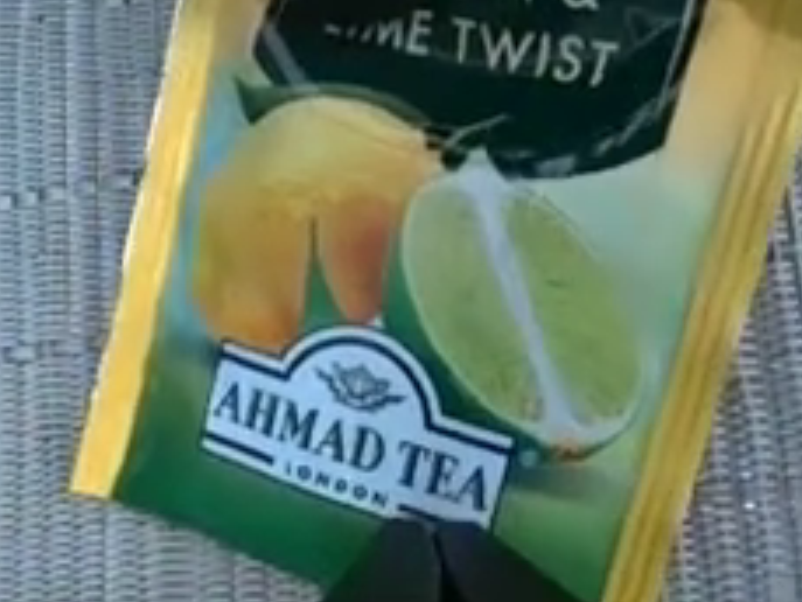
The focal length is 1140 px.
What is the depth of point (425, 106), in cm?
10.9
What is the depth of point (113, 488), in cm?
12.3
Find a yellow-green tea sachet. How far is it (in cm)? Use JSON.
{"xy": [464, 190], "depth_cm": 10.7}
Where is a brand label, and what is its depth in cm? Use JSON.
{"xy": [323, 418], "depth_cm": 11.1}
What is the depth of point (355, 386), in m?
0.110
